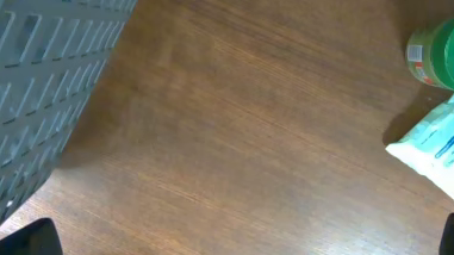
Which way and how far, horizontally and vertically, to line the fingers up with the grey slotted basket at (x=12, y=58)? 11.4 centimeters left, 1.0 centimeters up.
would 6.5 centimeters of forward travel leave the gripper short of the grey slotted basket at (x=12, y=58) Yes.
